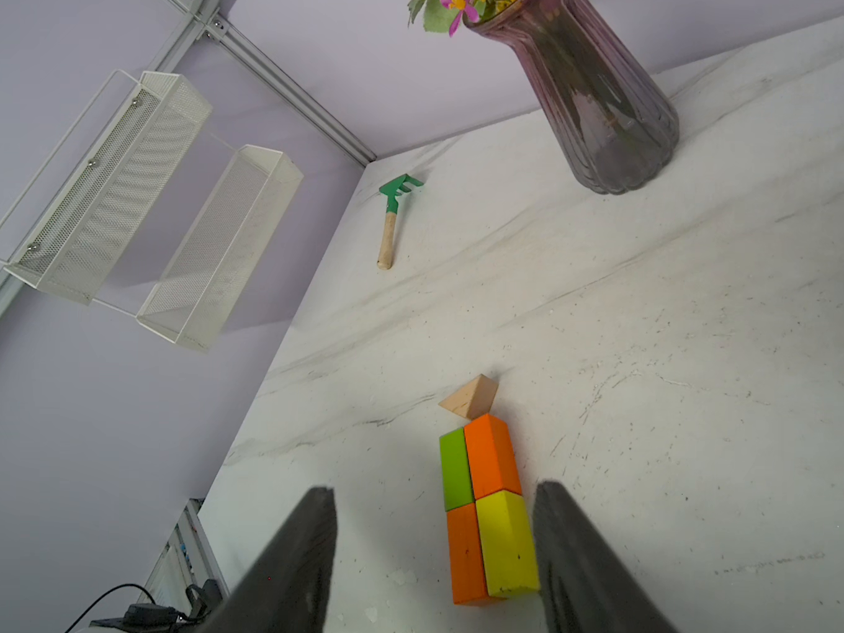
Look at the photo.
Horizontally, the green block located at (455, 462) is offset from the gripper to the right.
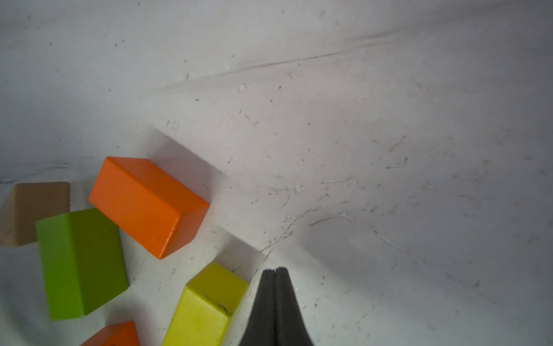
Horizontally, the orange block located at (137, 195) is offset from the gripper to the left.
